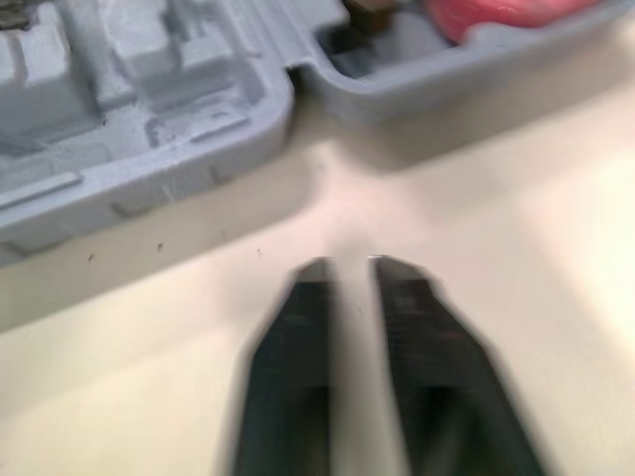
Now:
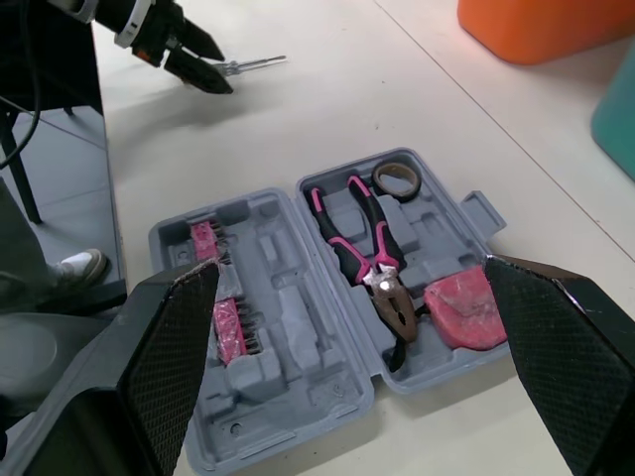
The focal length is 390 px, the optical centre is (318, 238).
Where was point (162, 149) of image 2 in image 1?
out of view
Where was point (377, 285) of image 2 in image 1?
out of view
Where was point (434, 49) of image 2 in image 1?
out of view
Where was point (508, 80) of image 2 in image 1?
out of view
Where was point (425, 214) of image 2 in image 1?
out of view
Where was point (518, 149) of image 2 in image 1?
out of view
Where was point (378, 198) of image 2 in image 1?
out of view
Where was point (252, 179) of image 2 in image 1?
out of view
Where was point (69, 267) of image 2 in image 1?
out of view
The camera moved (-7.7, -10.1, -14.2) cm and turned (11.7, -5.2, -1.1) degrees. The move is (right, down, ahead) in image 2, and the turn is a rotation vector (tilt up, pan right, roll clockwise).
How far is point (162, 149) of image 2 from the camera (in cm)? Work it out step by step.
Same point in image 1: out of view, so can't triangulate
Depth ≈ 40.8 cm
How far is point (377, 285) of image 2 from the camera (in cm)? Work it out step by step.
Same point in image 1: out of view, so can't triangulate
Depth ≈ 29.3 cm
